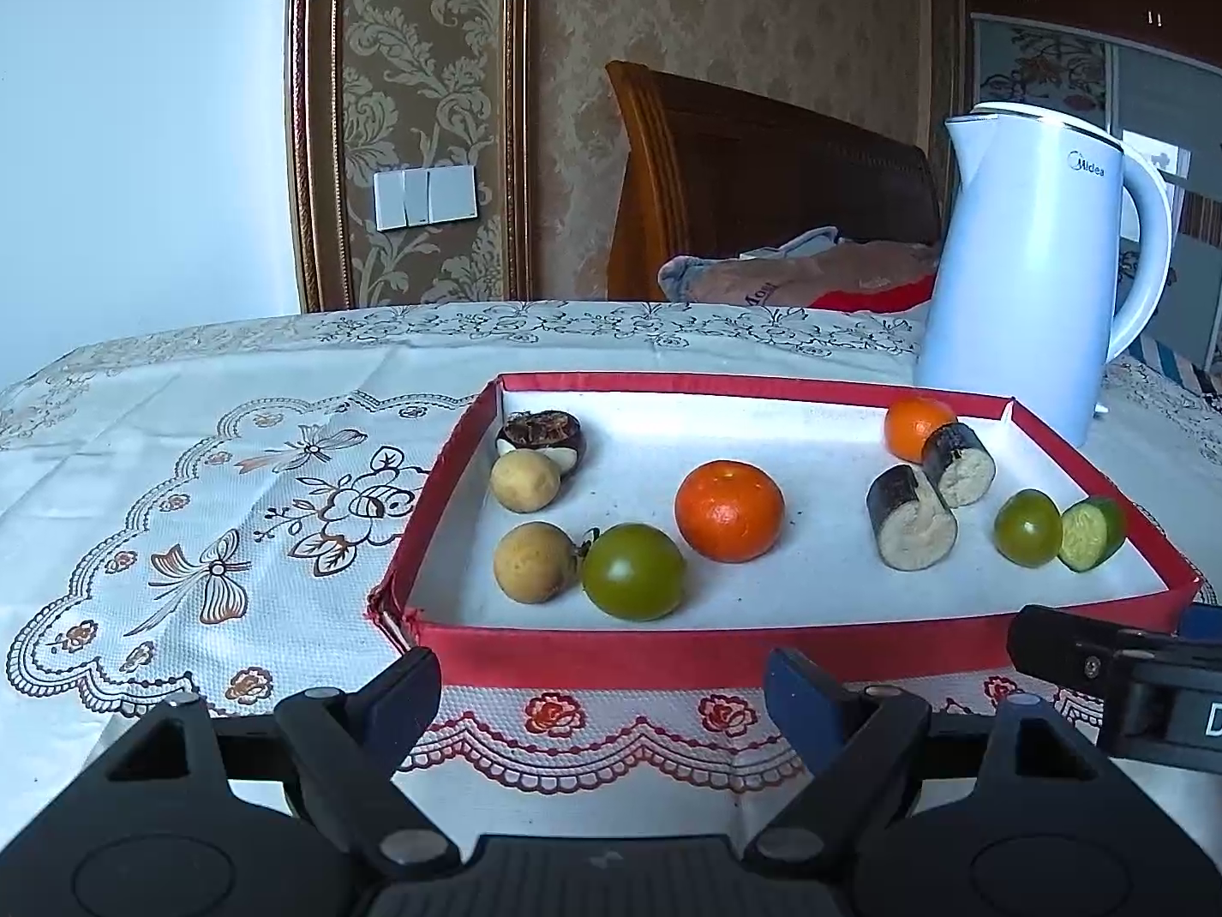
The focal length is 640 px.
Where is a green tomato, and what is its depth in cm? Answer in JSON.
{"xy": [631, 569], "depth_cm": 20.8}
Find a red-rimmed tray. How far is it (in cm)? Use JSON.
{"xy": [822, 596], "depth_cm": 23.7}
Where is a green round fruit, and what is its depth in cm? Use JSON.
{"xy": [1027, 523], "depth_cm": 23.8}
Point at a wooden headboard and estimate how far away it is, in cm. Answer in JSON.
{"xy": [727, 170], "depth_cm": 124.4}
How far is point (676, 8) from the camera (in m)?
1.104
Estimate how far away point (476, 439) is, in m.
0.300
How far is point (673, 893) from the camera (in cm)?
5.3
